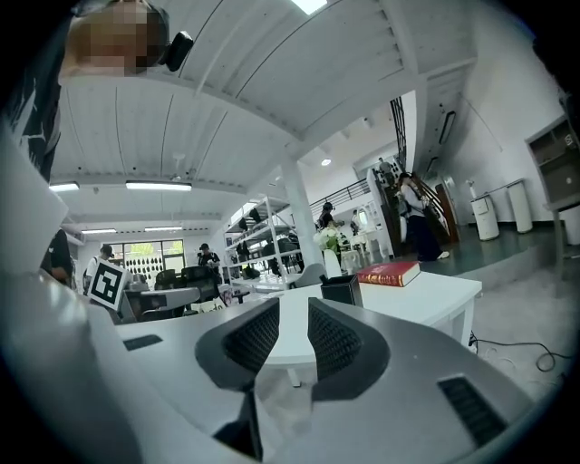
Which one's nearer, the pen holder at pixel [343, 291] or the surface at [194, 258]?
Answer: pen holder at pixel [343, 291]
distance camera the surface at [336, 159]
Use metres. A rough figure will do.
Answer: 6.85
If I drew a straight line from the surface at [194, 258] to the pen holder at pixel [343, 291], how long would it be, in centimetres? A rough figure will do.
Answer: 625
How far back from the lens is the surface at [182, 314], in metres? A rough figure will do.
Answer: 0.19
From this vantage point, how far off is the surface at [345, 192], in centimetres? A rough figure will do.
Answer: 681
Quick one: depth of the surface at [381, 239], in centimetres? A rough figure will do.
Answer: 321
